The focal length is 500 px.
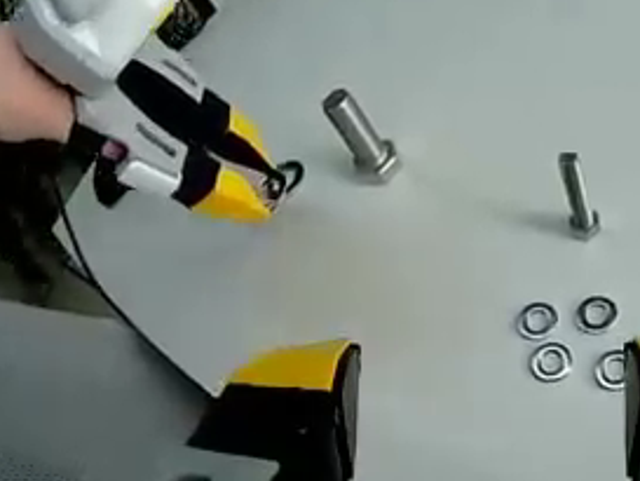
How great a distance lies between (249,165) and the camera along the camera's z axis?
0.330 meters

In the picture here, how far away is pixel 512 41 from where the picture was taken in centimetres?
33.0

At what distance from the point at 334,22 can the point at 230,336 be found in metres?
0.331

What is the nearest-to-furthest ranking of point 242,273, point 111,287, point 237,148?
1. point 237,148
2. point 242,273
3. point 111,287

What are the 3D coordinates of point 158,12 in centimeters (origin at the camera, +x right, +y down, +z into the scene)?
(-7.6, -9.0, 19.1)

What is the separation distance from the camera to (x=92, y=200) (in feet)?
1.824

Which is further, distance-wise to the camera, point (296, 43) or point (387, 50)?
point (296, 43)

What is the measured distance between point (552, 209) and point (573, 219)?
21mm

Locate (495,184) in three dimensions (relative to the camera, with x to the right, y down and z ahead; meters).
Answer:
(0.103, -0.032, 0.277)

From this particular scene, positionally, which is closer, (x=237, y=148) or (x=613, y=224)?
(x=613, y=224)

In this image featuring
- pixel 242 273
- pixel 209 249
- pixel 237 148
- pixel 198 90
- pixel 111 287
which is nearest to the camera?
pixel 198 90

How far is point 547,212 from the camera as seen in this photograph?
9.80 inches

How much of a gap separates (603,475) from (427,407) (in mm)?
91

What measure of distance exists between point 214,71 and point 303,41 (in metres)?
0.130

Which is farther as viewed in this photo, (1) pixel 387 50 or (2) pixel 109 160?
(1) pixel 387 50

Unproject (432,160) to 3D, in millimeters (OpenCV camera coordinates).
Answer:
(73, -52, 312)

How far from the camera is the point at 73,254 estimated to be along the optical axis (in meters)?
0.515

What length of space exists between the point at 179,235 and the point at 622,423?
0.352m

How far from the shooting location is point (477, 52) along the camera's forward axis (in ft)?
1.124

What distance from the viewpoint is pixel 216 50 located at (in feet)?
1.944

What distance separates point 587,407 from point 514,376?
3.8 cm

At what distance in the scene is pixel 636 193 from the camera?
0.222m

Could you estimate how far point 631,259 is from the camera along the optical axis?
0.686ft
